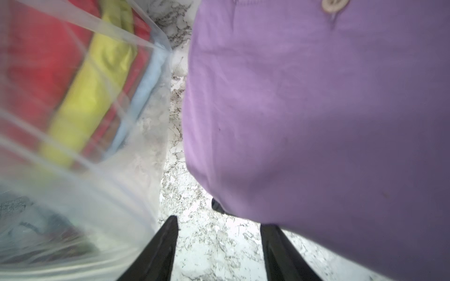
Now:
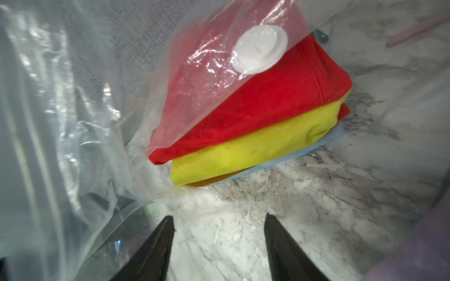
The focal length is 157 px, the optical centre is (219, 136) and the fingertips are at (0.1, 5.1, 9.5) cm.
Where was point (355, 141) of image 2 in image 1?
[184, 53]
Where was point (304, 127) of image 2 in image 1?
[95, 57]
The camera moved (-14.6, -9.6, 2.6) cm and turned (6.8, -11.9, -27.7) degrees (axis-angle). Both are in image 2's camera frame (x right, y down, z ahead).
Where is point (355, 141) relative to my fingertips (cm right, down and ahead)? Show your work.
Match in image 1: (184, 53)
Lens distortion: small
Without the rotation = (184, 53) rotated by (-6.8, 11.9, 27.7) degrees = (253, 76)
Parallax in x = 253 - 355 = -102 px
Pixels from centre = 253 - 219 = 34 px
Depth = (focal length * move right - pixels from centre * move ahead) / parallax = (157 * (-14.6) - 34 * 2.6) / (-102) = (-2292.2 - 88.4) / (-102) = -2380.6 / (-102) = 23.3 cm
Right of the camera = (x - centre x) * depth / focal length = (355 - 219) * 23.3 / 157 = 20.2 cm
Down from the camera = (y - centre y) * depth / focal length = (141 - 136) * 23.3 / 157 = 0.7 cm
From the fingertips = (right, down, depth) - fingertips = (20.2, 0.7, 23.3) - (0.1, 5.1, 9.5) = (20.1, -4.4, 13.8) cm
Would the fingertips close on that exact spot? no
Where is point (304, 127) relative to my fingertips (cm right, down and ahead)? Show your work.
Match in image 1: (95, 57)
Lens distortion: small
Without the rotation = (95, 57) rotated by (-6.8, 11.9, 27.7) degrees = (182, 52)
Parallax in x = 182 - 304 = -122 px
Pixels from centre = 182 - 219 = -37 px
Depth = (focal length * move right - pixels from centre * move ahead) / parallax = (157 * (-14.6) - (-37) * 2.6) / (-122) = (-2292.2 - (-96.2)) / (-122) = -2196 / (-122) = 18.0 cm
Right of the camera = (x - centre x) * depth / focal length = (304 - 219) * 18.0 / 157 = 9.7 cm
Down from the camera = (y - centre y) * depth / focal length = (127 - 136) * 18.0 / 157 = -1.0 cm
From the fingertips = (right, down, depth) - fingertips = (9.7, -1.0, 18.0) - (0.1, 5.1, 9.5) = (9.6, -6.1, 8.5) cm
Would the fingertips close on that exact spot? no
